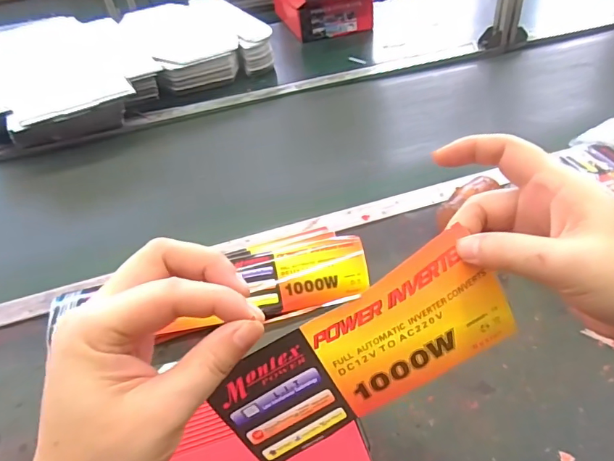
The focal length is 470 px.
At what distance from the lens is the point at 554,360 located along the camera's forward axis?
1.598 feet

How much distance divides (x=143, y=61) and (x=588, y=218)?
923 mm

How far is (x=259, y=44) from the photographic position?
100.1 cm

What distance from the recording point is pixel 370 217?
0.683m

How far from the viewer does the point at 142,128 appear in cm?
95.0

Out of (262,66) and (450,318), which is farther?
(262,66)

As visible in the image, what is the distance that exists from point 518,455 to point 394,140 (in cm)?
70.2

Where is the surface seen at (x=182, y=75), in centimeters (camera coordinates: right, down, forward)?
(-23.9, -29.9, 95.0)

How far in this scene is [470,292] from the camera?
25.2 centimetres

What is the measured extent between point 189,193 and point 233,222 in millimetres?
107

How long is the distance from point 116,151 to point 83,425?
827 millimetres

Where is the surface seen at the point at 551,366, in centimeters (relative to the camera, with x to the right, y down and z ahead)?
(26.2, 14.5, 48.3)

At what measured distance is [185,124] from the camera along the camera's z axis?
0.959 meters

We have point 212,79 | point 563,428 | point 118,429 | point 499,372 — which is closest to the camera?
point 118,429

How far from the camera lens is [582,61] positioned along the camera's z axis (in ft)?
3.309

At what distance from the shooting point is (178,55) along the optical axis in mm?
976

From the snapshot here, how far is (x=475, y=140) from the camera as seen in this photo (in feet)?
0.873

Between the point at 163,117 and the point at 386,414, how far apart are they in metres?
0.723

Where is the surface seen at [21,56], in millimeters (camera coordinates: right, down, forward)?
(-567, -343, 998)

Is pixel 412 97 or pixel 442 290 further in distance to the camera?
pixel 412 97

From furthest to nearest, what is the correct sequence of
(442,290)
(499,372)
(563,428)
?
(499,372) > (563,428) > (442,290)

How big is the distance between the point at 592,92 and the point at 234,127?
2.553 feet

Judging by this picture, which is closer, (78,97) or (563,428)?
(563,428)
